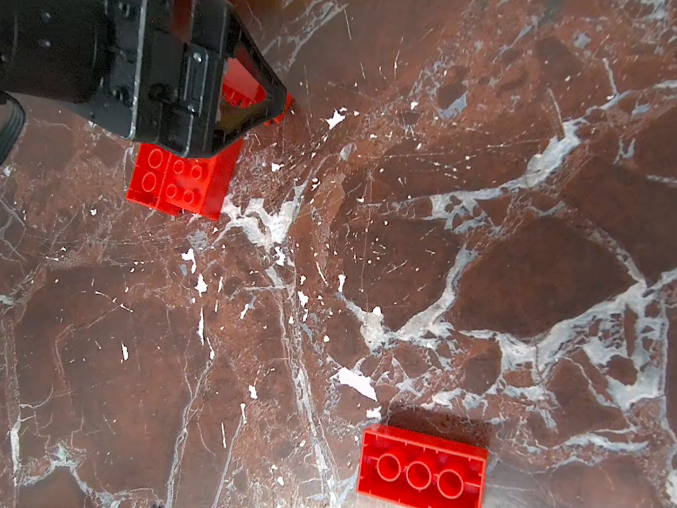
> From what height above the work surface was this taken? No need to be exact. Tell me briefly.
The lens's height over the work surface is 238 mm.
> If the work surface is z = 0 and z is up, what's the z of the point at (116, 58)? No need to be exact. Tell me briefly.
The point at (116, 58) is 111 mm above the work surface.
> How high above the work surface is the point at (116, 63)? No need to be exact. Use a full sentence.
Measured up from the work surface, the point at (116, 63) is at 111 mm.
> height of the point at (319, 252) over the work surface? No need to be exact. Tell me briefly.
The point at (319, 252) is 0 mm above the work surface.
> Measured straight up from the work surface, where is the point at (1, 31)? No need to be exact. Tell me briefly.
The point at (1, 31) is 148 mm above the work surface.
